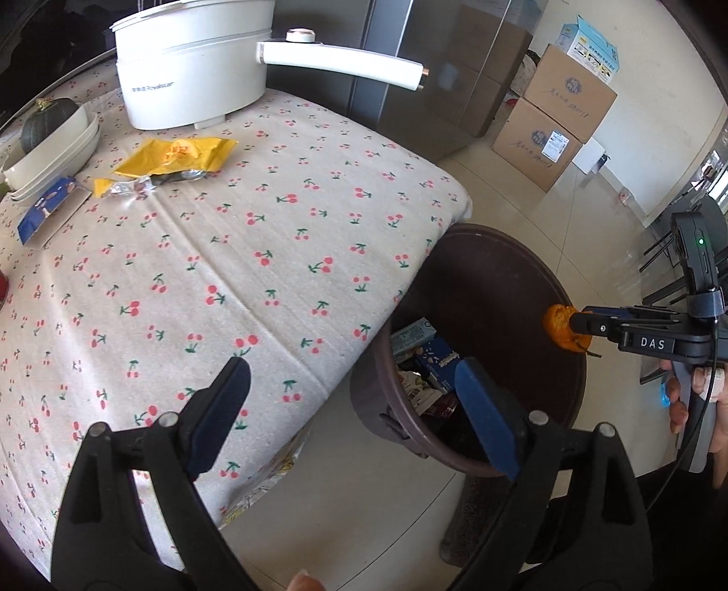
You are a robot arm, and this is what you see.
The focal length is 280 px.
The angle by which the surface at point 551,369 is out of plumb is 1 degree.
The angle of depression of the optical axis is 57 degrees.
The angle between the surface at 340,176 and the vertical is 90 degrees.
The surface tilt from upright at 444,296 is 2 degrees.
